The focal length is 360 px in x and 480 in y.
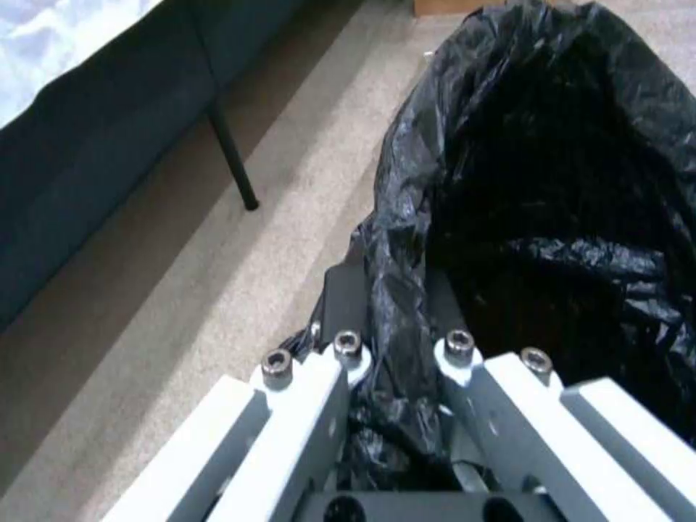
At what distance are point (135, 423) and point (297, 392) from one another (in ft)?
1.80

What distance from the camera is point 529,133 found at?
164mm

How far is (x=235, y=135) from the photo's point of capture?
90.9 centimetres

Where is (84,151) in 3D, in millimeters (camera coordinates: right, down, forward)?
(-309, -96, 412)

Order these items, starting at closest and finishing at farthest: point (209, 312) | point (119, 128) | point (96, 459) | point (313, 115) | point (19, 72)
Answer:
point (19, 72)
point (119, 128)
point (96, 459)
point (209, 312)
point (313, 115)

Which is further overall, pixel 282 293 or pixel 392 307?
pixel 282 293

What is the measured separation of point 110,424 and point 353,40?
3.095 feet

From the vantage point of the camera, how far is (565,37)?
14.3cm

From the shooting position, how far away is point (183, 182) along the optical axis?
841mm

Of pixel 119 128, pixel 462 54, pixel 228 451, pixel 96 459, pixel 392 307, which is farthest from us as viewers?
pixel 96 459

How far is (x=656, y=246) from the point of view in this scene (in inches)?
6.50

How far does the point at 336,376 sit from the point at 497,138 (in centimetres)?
12.1

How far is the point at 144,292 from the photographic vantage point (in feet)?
2.17

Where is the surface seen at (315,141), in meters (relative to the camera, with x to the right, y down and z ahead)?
(-0.074, -0.203, 0.810)

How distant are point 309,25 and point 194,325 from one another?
3.041ft

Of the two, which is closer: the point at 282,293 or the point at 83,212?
the point at 83,212

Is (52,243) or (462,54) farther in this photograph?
(52,243)

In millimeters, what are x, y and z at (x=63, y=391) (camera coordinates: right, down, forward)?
(-466, 162, 574)

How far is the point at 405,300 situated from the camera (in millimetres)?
100

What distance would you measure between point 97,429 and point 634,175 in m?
0.66

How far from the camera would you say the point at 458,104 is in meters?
0.13

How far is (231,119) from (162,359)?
56.8 centimetres

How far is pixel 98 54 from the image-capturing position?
40.6cm
